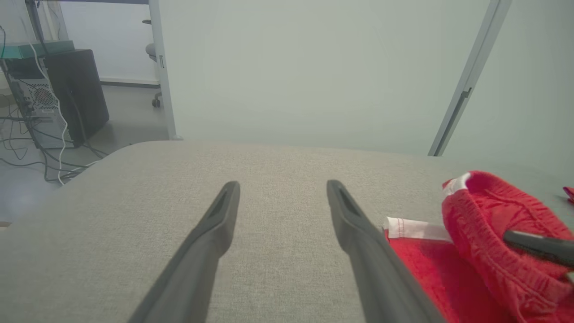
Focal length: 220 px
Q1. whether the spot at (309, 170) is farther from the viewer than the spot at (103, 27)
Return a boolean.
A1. false

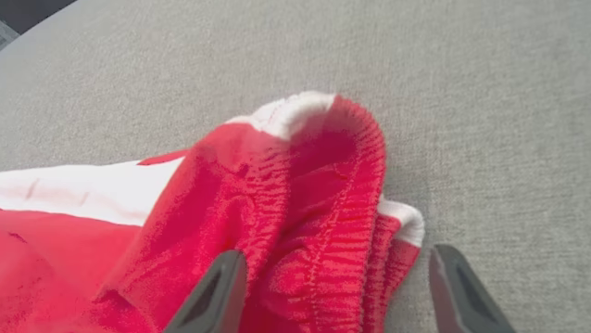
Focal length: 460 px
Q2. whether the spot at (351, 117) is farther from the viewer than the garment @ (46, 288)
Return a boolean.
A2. false

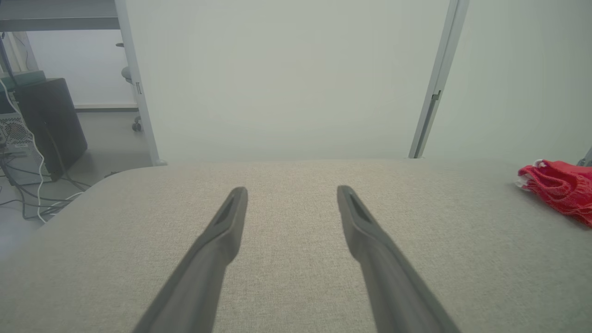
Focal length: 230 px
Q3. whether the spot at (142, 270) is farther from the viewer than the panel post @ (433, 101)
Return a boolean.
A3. false

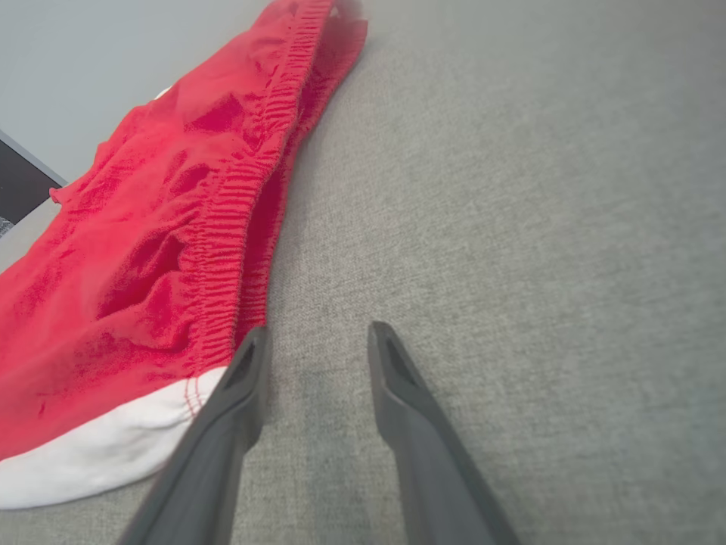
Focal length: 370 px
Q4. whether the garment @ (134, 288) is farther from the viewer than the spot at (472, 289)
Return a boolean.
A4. true

